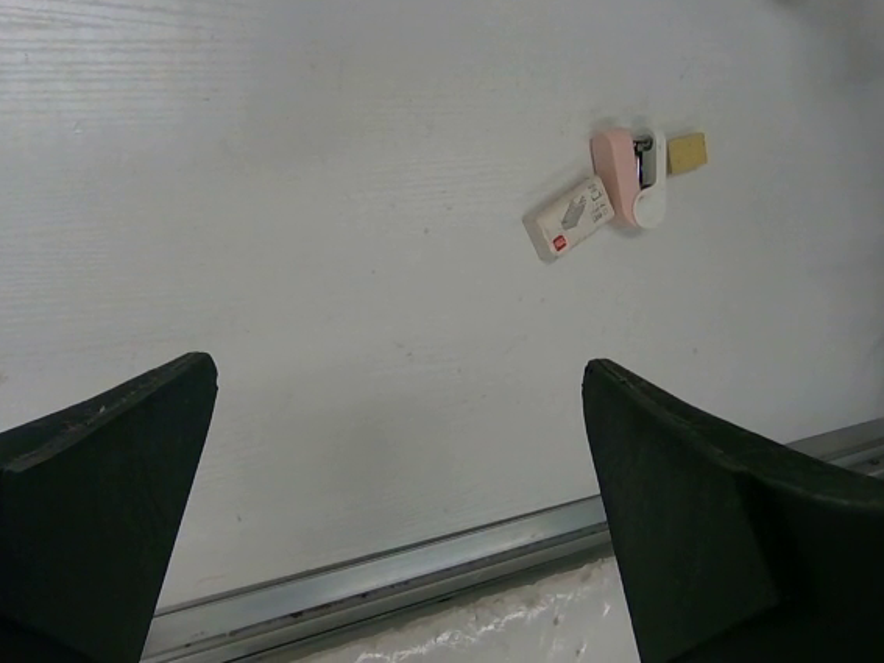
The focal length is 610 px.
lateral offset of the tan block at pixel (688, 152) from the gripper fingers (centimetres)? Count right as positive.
+18.6

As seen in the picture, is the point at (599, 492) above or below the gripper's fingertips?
below

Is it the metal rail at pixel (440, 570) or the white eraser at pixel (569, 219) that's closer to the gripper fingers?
white eraser

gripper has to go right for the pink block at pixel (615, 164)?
yes

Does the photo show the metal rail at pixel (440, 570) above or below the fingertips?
below

